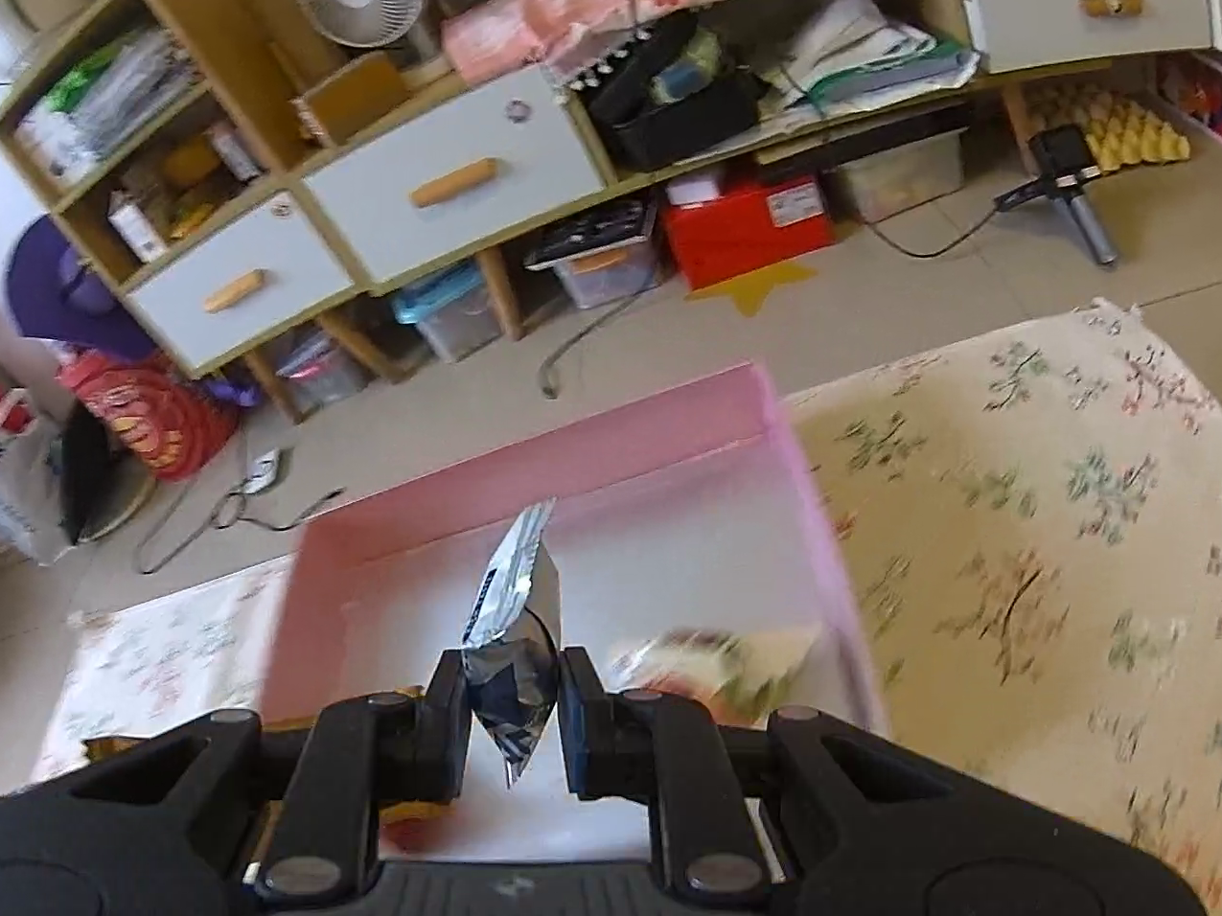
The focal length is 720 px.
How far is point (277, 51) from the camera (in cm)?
84.7
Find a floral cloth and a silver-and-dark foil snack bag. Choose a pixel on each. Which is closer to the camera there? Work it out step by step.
Floral cloth: at (1057, 522), depth ≈ 22.0 cm
Silver-and-dark foil snack bag: at (509, 644), depth ≈ 11.9 cm
Depths: 11.9 < 22.0
Answer: silver-and-dark foil snack bag
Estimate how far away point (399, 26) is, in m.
0.81
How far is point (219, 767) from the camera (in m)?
0.07
